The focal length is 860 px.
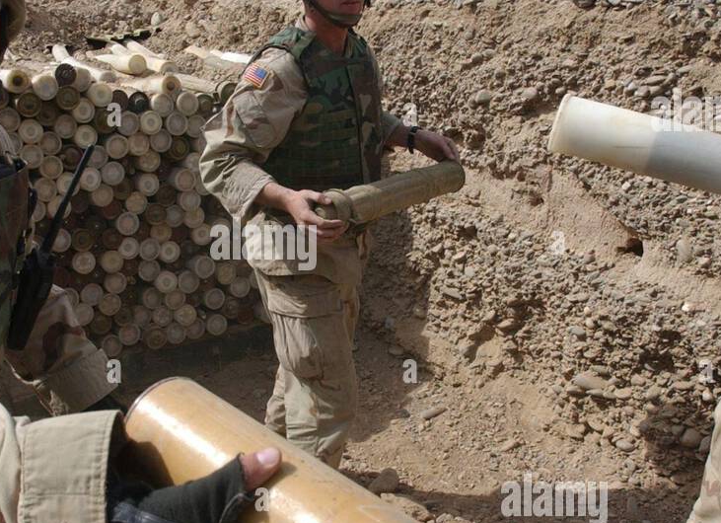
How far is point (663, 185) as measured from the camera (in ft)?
16.3

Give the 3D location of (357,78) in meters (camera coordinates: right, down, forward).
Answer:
(-0.02, -0.91, 4.36)

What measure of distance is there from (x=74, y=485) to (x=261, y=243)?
298 cm

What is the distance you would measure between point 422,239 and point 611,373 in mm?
1793

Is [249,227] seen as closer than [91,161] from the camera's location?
Yes

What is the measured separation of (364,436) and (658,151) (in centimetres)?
327

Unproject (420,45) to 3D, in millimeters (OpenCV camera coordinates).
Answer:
(425, -1568, 6438)

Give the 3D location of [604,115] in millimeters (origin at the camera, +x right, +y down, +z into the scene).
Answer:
(733, -441, 2744)

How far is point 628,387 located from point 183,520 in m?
4.04

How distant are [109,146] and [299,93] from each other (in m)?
1.94

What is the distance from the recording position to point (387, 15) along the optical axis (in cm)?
678

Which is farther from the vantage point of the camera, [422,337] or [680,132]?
[422,337]

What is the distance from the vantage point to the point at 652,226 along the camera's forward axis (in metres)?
4.98

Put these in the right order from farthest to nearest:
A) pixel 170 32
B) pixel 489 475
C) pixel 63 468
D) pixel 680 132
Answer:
pixel 170 32 → pixel 489 475 → pixel 680 132 → pixel 63 468

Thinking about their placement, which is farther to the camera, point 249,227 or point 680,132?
point 249,227

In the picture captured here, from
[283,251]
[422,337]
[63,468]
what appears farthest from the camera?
[422,337]

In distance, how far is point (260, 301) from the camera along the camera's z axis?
6.39m

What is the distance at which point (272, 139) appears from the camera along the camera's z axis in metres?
4.11

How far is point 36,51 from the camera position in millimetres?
9026

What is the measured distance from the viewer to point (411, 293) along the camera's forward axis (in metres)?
6.43

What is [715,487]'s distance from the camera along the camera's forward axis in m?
3.17

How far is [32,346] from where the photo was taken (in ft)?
7.36

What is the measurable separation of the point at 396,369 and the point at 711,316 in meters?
2.26
